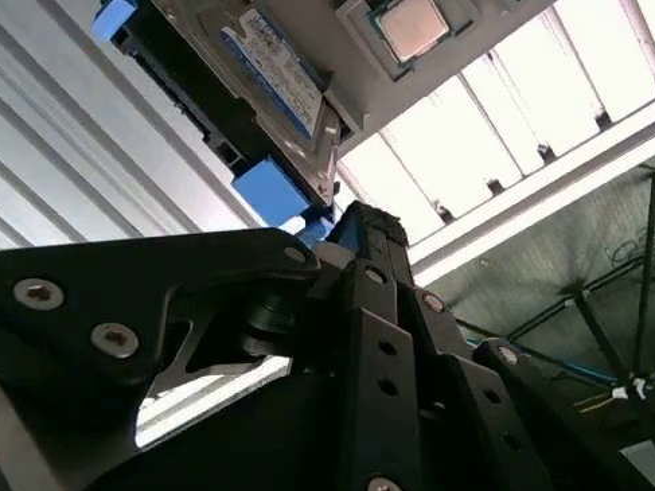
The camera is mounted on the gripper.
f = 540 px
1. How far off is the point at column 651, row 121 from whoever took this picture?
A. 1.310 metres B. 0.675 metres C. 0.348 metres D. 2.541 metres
C
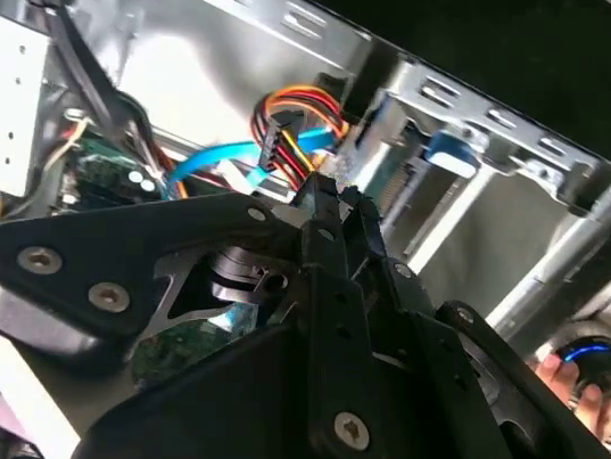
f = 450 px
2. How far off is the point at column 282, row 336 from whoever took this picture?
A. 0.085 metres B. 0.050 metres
A
